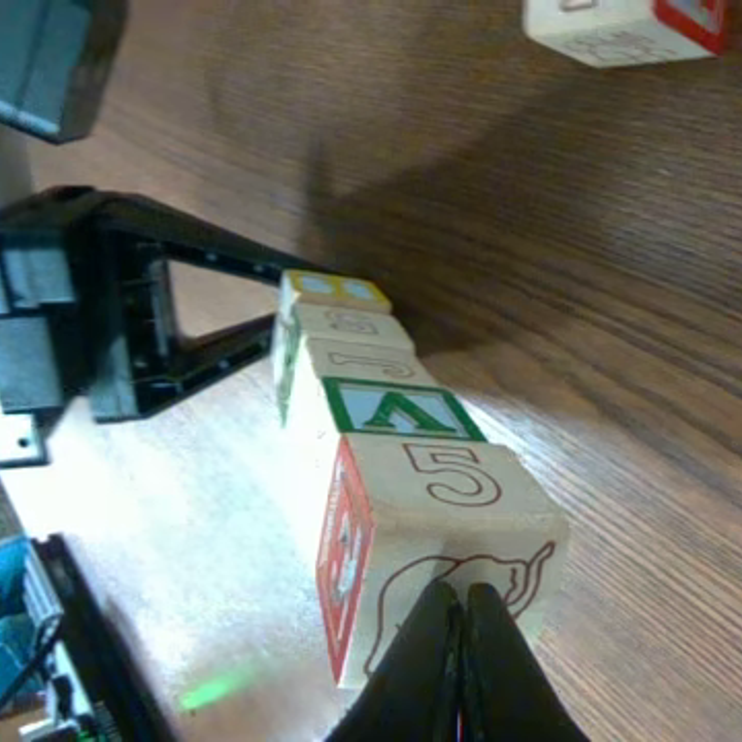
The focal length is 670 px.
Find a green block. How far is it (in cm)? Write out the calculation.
Location: (380, 409)
Opposite edges: (331, 404), (467, 413)
Apparent size = sqrt((467 - 331)**2 + (413 - 404)**2) = 136 px
True size ~ 2.6 cm
Depth = focal length * true size / apparent size = 670 * 2.6 / 136 = 12.8 cm
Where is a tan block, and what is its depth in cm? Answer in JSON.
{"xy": [444, 514], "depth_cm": 9.4}
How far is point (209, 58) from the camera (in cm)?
30.6
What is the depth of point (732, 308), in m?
0.145
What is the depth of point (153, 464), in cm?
38.2
